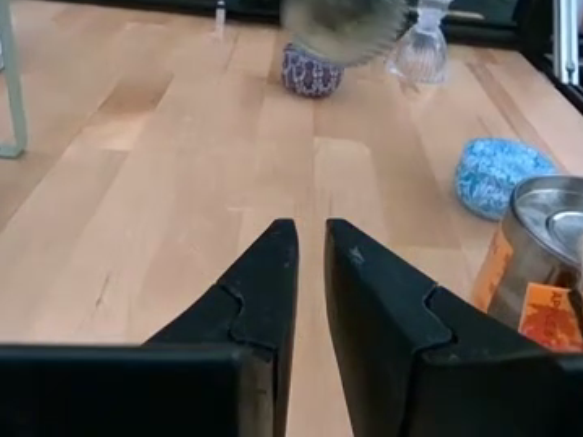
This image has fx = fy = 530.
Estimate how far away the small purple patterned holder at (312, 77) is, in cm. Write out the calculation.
Physical size ≈ 5.7 cm
Edge pixels: (282, 63), (335, 88)
Size in the image = √((335 − 282)² + (88 − 63)²) = 59 px
Depth = focal length × physical size / size in the image = 530 × 5.7 / 59 = 51.2 cm
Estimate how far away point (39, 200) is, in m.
0.350
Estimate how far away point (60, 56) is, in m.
0.572
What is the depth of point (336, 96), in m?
0.538
